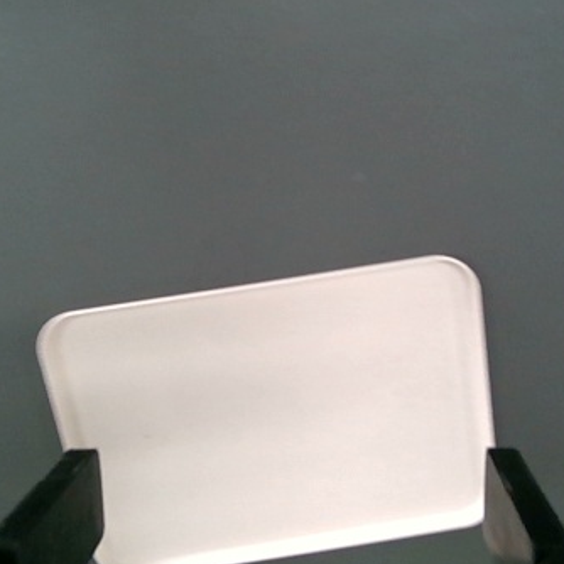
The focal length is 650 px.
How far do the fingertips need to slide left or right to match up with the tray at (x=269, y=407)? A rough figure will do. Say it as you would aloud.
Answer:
Left four centimetres.
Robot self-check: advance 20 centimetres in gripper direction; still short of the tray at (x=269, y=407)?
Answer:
Yes.
